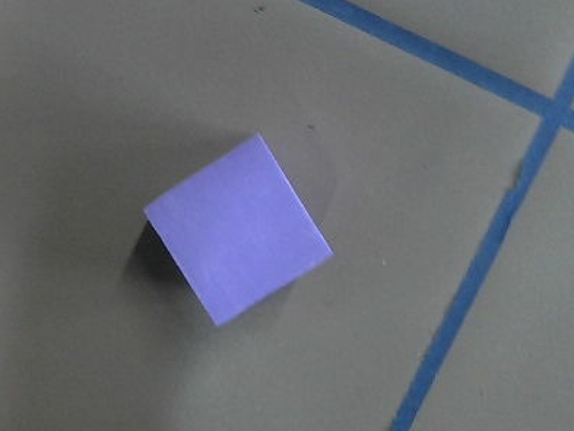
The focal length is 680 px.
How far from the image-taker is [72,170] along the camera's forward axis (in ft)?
1.116

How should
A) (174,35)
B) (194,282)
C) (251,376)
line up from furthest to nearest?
(251,376) > (174,35) > (194,282)

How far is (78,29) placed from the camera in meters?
0.332

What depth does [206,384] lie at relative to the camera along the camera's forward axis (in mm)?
356

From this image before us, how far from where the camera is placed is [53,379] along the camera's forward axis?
352 millimetres

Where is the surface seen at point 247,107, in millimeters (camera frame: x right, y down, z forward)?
(-20, -55, 341)

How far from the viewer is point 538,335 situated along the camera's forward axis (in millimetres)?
363

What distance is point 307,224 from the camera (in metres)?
0.288

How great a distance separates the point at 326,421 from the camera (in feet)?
1.187

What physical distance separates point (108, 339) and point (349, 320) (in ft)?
0.412

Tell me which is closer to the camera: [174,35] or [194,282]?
[194,282]

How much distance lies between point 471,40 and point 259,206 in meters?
0.147

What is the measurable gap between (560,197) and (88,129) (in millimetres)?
244

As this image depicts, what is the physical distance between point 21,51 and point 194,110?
93mm

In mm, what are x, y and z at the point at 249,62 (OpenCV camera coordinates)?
(-19, -78, 339)

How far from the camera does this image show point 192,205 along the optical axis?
28.5cm

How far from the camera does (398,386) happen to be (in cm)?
36.2

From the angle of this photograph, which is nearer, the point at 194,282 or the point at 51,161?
the point at 194,282

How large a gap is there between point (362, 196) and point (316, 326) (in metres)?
0.072

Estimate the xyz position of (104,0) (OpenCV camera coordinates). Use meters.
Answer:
(-0.092, -0.109, 0.331)

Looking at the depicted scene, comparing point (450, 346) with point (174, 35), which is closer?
point (174, 35)

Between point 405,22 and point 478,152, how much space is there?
0.249 ft

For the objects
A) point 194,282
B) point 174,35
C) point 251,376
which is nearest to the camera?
point 194,282
